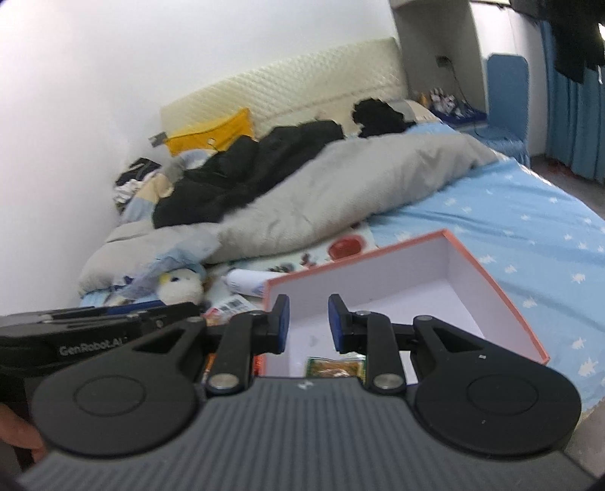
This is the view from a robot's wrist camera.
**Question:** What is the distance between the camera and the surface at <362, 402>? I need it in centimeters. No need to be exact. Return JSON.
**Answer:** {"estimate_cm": 5}

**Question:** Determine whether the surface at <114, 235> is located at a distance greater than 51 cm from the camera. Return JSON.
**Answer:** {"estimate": true}

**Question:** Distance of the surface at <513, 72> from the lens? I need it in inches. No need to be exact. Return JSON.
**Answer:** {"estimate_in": 43}

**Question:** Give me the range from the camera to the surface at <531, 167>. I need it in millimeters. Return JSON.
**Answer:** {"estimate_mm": 1657}

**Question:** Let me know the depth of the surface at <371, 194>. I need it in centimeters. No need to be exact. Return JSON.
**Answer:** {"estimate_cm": 70}

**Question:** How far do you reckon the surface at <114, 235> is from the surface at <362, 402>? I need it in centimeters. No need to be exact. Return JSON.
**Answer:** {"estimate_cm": 133}

